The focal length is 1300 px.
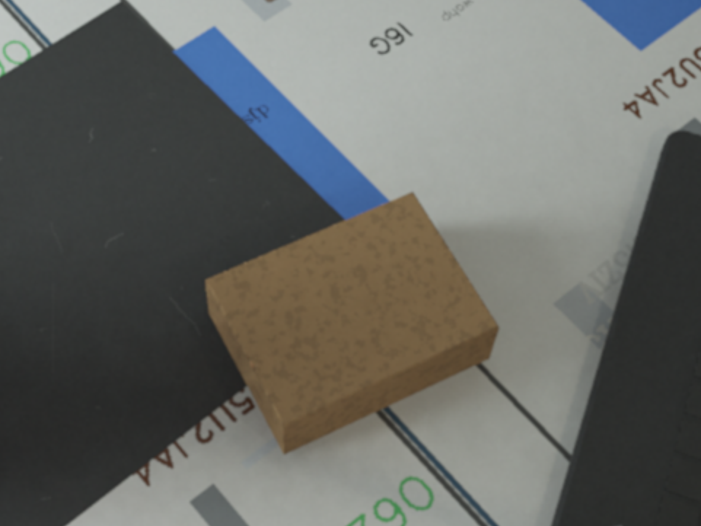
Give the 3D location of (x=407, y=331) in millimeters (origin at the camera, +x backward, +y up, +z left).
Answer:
(-560, -30, -24)

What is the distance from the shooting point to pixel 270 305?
0.564 meters

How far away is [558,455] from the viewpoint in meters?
0.571

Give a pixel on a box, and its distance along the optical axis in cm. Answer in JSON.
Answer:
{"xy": [350, 321], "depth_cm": 56.2}

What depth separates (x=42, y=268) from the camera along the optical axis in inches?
23.86

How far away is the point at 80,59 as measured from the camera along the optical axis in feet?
2.188

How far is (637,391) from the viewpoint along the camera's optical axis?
575mm

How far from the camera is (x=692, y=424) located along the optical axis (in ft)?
1.860

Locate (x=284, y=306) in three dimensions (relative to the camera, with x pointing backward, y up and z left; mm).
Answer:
(-564, -19, 28)

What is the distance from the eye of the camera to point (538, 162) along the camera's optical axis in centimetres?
64.7

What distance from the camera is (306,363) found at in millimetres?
551
